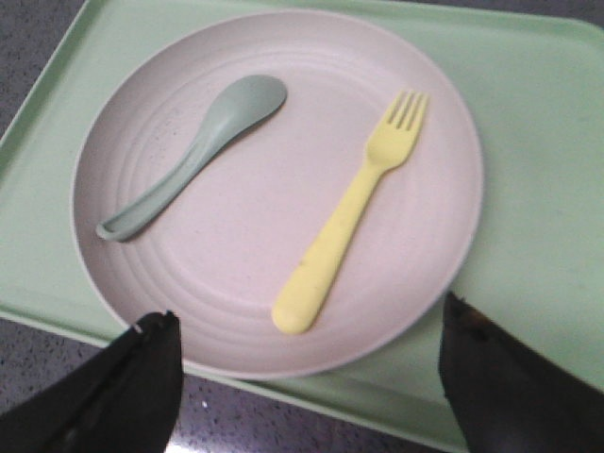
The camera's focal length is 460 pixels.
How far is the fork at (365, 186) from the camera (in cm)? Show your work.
Actual size ~ 16.1 cm
Edge pixels: (282, 331), (419, 93)
Size in the image = sqrt((419 - 282)**2 + (331 - 93)**2) = 275 px
Depth = focal length * actual size / size in the image = 460 * 16.1 / 275 = 26.9 cm
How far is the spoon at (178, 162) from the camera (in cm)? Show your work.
Actual size ~ 14.5 cm
Edge pixels: (97, 234), (275, 77)
Size in the image = sqrt((275 - 97)**2 + (234 - 77)**2) = 237 px
Depth = focal length * actual size / size in the image = 460 * 14.5 / 237 = 28.1 cm
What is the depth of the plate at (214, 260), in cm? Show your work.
Actual size ~ 21.7 cm
Edge pixels: (86, 273), (469, 116)
Size in the image = sqrt((469 - 86)**2 + (273 - 116)**2) = 414 px
Depth = focal length * actual size / size in the image = 460 * 21.7 / 414 = 24.1 cm
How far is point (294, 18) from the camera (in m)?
0.303
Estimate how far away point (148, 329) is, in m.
0.101
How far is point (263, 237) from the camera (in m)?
0.266
